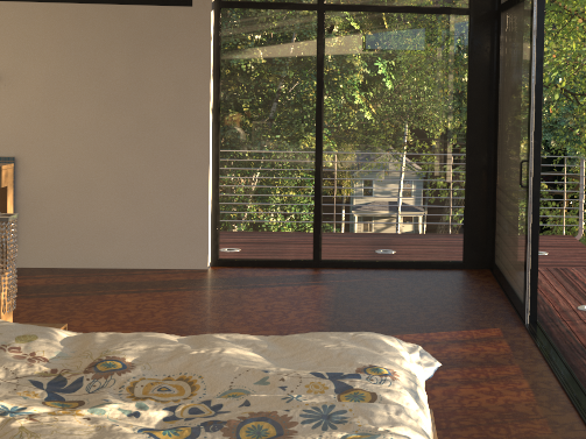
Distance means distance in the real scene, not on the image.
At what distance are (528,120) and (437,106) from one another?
1873 mm

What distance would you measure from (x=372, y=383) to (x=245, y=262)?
5.23 metres

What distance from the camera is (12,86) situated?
798 cm

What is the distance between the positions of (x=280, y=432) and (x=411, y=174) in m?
5.48

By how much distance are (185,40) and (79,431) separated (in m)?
5.62

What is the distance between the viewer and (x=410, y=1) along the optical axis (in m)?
7.77

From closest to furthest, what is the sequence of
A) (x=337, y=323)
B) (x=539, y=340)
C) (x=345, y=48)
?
1. (x=539, y=340)
2. (x=337, y=323)
3. (x=345, y=48)

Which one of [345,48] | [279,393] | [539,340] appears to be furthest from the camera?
[345,48]

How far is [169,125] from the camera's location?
793 cm

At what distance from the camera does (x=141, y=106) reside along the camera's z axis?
7.93 m

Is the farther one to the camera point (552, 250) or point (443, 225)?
point (552, 250)

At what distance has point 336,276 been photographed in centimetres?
773

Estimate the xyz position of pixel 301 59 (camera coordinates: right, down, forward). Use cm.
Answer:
(6, -122, 789)

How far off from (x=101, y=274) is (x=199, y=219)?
0.79 meters

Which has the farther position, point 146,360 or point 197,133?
point 197,133

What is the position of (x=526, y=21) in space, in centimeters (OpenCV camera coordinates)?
(143, -122, 619)

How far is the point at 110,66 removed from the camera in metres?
7.91

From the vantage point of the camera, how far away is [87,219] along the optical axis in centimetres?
807

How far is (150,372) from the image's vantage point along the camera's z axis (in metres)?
3.12

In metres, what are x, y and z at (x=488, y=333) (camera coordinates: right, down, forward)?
(1.13, 0.67, 5.96)

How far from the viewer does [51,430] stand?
2.52m

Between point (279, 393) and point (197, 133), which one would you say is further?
point (197, 133)

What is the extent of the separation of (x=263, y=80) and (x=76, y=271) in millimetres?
1963
